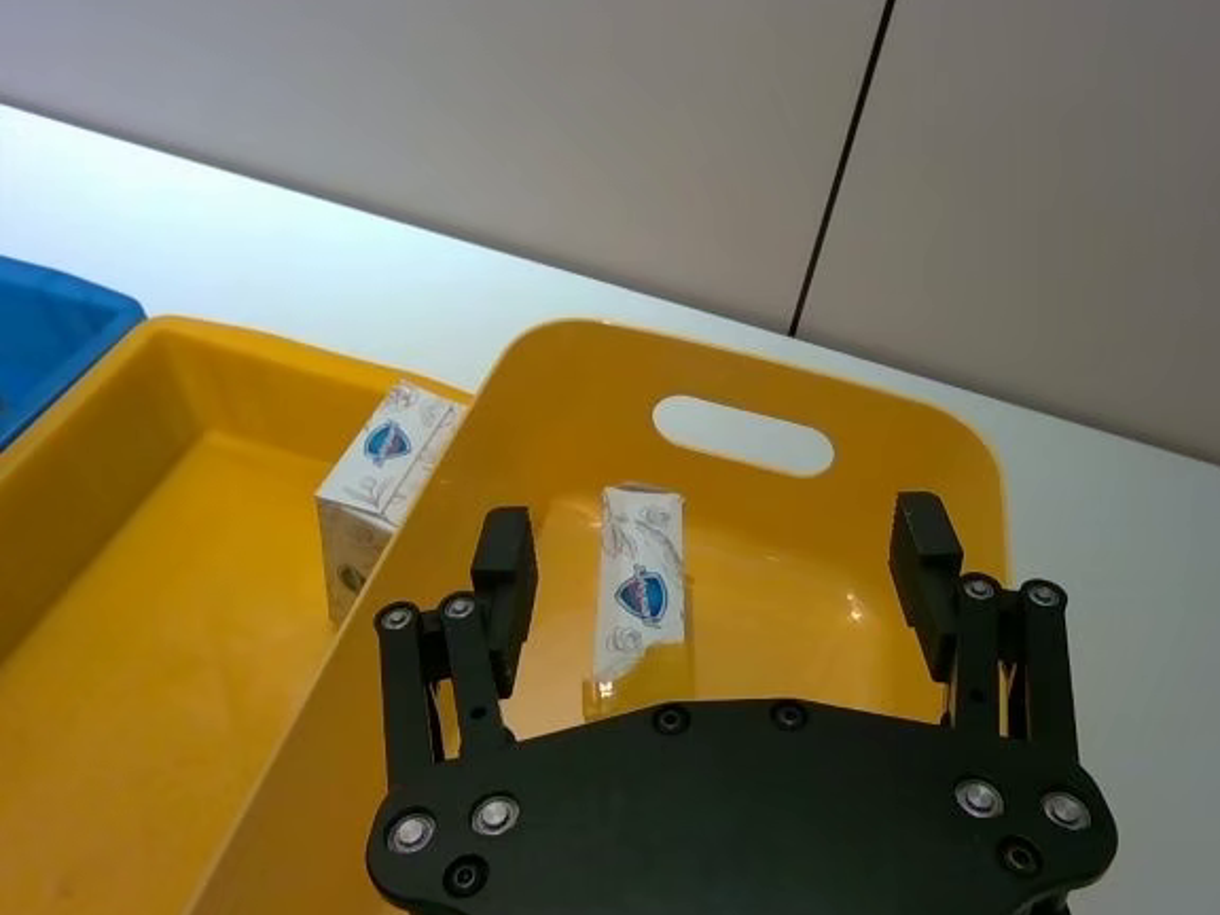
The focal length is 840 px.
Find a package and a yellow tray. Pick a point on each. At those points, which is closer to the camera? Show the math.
Package: at (369, 492), depth: about 28.5 cm
Yellow tray: at (166, 636), depth: about 34.4 cm
Compare the depths: 28.5 < 34.4
Closer: package
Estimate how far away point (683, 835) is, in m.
0.102
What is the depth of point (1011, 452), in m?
0.478
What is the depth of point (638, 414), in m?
0.361
